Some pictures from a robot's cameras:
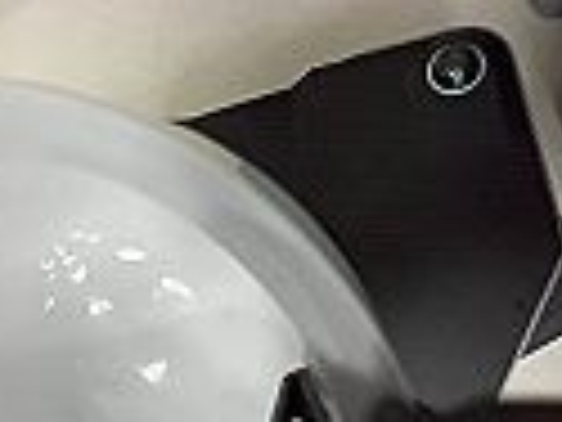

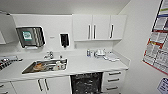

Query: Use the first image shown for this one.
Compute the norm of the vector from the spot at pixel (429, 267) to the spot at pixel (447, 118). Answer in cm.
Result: 14.8 cm.
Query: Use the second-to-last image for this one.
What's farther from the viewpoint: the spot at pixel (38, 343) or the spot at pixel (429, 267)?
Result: The spot at pixel (429, 267).
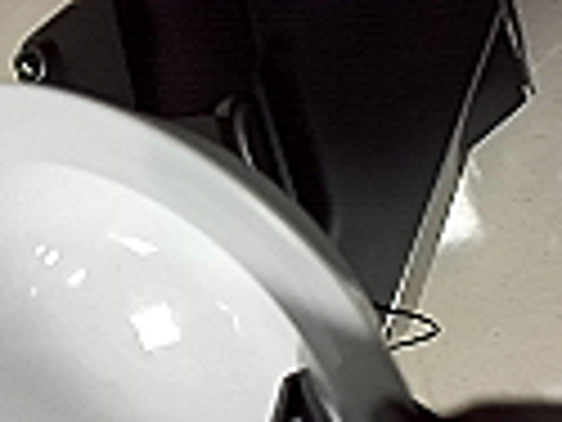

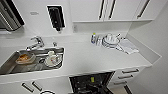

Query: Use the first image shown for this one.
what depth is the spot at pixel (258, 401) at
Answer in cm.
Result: 16.9 cm.
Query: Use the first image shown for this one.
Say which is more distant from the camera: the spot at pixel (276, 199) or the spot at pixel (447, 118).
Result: The spot at pixel (447, 118).
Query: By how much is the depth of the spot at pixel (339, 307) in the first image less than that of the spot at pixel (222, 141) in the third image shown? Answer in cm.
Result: 23.8 cm.
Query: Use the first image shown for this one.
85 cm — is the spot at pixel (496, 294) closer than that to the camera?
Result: Yes.
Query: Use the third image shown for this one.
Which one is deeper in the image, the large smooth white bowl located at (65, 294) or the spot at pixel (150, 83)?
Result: The spot at pixel (150, 83).
